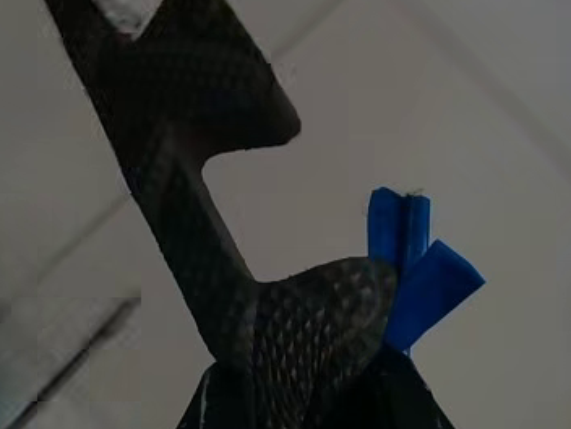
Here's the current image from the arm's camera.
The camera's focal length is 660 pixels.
the depth at the point at (x=166, y=184)? A rough figure will do.
11 cm

Find the distance between the blue scrap near (x=419, y=268) and the camera. A rough figure will do.
10 cm

How far is it from the strip near (x=195, y=78) over to the blue scrap near (x=419, y=268)? A rough figure will do.
5 cm

Find the distance between the strip near (x=195, y=78) and the camera. A rough figure will do.
12 cm

Is the gap between the camera and the point at (x=2, y=299) smaller than 30 cm? Yes or no?
No

